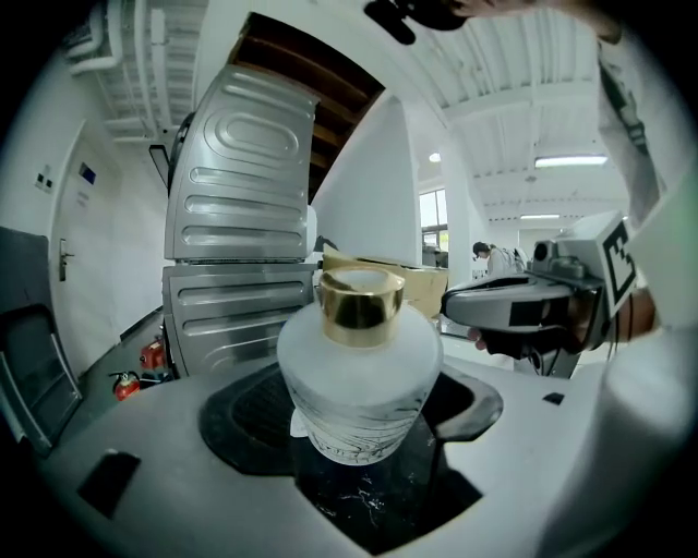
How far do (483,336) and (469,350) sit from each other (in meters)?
0.481

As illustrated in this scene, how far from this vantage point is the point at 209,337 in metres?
0.389

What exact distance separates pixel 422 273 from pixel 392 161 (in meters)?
1.041

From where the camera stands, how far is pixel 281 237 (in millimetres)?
533

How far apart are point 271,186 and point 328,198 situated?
4.587ft

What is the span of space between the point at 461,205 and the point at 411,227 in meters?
0.916

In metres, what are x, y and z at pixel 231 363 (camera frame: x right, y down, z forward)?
(-0.392, 0.279, 0.430)

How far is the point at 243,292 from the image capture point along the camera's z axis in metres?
0.459

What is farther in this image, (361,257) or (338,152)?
(338,152)

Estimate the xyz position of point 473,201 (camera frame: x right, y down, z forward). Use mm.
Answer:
(2796, -1780, 3085)

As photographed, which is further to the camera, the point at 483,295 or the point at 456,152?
the point at 456,152

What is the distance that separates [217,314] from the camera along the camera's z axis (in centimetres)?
40.6

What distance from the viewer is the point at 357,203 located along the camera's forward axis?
4.756ft

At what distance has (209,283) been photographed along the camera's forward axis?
0.389m

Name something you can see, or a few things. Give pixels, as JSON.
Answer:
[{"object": "squat frosted white bottle", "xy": [357, 376]}]

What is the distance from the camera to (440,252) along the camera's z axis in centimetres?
165.3

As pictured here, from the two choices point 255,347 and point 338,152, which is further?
point 338,152

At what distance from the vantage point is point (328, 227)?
1777 millimetres
